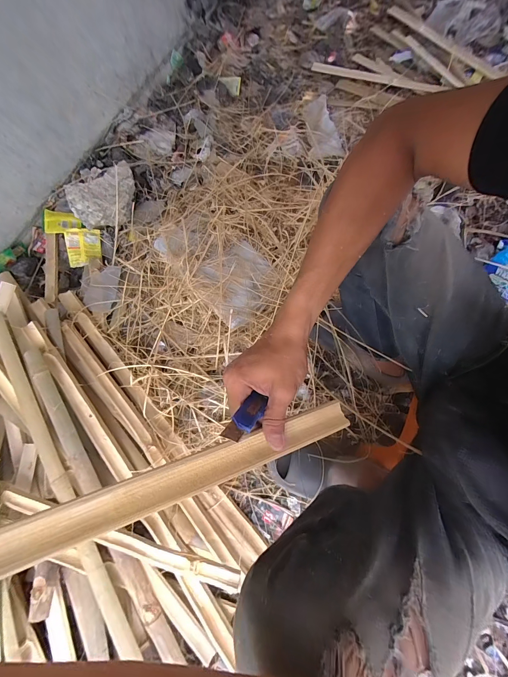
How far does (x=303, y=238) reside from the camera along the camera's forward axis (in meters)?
0.750

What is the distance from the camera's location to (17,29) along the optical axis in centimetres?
65.1

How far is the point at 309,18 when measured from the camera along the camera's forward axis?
1051 millimetres

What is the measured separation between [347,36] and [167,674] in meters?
1.648

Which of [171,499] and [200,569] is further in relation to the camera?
[200,569]

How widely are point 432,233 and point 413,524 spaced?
358 mm

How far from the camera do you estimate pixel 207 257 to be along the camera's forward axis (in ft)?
2.465

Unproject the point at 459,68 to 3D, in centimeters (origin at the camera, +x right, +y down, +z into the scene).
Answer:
(69.6, -91.9, 91.2)

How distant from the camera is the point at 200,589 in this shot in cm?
63.6

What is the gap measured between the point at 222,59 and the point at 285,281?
98.8 centimetres

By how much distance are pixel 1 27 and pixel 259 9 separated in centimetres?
98.5

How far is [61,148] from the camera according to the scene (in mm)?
875

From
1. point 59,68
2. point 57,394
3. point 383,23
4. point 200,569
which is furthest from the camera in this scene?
point 383,23

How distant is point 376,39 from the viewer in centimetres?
98.4

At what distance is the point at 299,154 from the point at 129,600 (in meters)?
1.237

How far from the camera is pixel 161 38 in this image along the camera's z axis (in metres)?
0.958

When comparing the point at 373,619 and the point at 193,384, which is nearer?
the point at 373,619

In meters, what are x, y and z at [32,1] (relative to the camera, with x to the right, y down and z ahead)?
(-0.541, -0.824, 0.655)

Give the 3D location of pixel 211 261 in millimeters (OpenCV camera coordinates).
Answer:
(-113, -209, 753)

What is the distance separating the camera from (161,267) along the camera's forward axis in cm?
83.8

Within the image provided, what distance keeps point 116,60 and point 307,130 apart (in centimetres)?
65.7

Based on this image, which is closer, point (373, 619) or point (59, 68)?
point (373, 619)

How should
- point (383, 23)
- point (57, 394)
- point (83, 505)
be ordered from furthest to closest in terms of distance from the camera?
point (383, 23)
point (57, 394)
point (83, 505)
